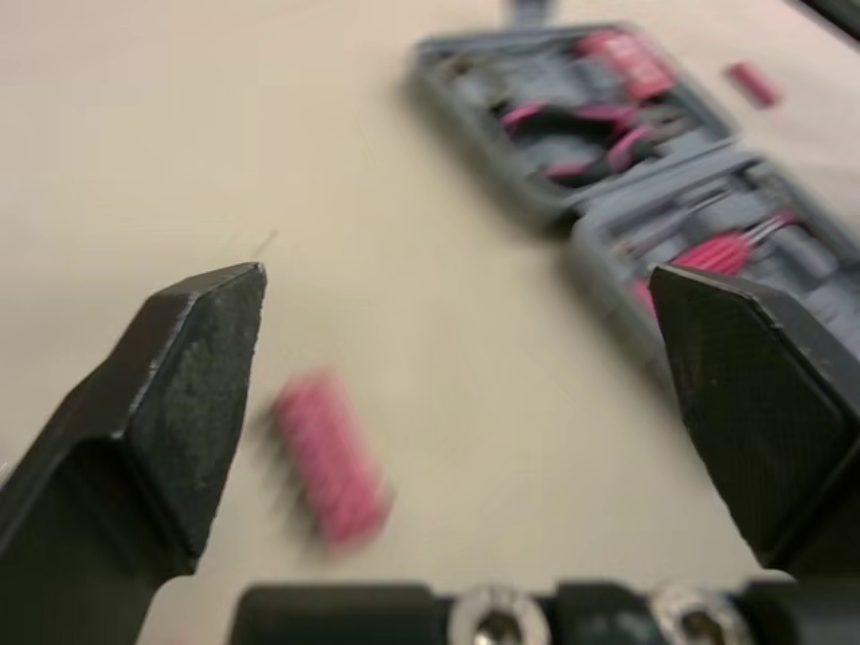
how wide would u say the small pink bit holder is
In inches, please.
around 0.9 inches
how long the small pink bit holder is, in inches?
around 2.3 inches
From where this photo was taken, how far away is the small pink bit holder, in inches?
around 6.7 inches
